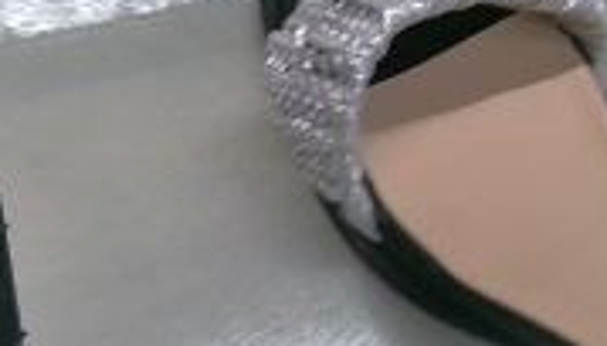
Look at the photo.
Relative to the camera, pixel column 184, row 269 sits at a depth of 6in.
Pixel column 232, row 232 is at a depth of 6in.
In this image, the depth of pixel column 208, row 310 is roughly 6in.
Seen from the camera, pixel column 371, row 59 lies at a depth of 6in.
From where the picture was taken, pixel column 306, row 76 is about 6in away.
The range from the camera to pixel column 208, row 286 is 6in.
